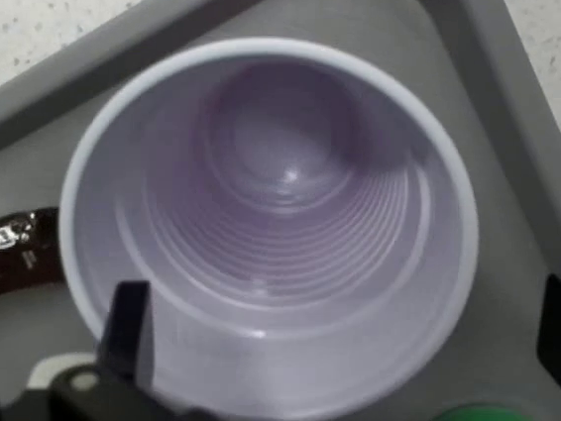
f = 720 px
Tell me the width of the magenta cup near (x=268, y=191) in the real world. It measures about 9.2 centimetres.
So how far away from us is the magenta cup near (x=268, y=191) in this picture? About 27.9 centimetres from the camera.
